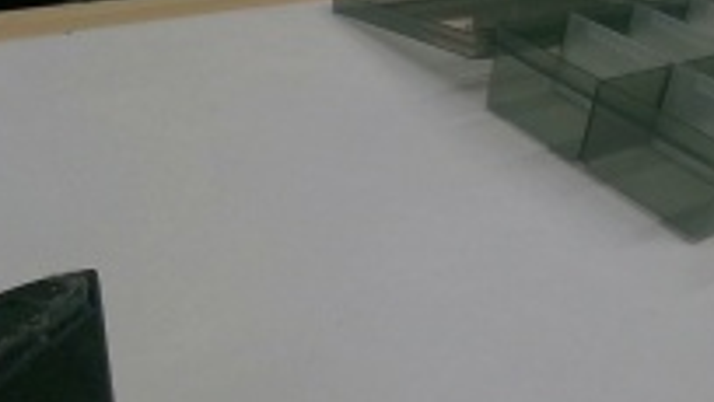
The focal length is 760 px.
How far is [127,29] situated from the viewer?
0.41 meters

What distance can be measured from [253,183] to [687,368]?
17.1 cm

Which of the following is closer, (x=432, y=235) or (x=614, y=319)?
(x=614, y=319)

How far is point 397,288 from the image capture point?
0.831ft

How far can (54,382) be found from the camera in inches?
2.94

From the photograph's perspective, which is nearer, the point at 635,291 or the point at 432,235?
the point at 635,291

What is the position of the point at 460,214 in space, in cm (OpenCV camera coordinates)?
(4.0, 0.6, 29.1)

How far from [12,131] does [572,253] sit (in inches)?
9.02

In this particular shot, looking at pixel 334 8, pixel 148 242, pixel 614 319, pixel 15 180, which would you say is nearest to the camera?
pixel 614 319

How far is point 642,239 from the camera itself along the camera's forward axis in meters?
0.28

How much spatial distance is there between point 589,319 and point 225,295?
119mm

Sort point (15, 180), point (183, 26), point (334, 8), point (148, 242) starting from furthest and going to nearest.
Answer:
point (334, 8) > point (183, 26) > point (15, 180) > point (148, 242)

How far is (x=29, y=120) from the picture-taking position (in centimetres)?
33.0

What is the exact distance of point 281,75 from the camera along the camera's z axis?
38.4cm

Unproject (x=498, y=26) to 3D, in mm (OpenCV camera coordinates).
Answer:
(65, -79, 348)

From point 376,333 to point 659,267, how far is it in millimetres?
112

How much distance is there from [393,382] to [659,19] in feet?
0.85

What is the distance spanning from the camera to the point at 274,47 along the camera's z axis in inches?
16.12

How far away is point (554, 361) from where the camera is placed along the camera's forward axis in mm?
228

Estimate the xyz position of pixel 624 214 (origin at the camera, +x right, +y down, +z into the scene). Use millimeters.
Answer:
(108, 6, 298)

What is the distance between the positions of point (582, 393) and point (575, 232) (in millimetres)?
84

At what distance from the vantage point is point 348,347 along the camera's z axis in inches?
8.99

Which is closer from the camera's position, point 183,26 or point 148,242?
point 148,242
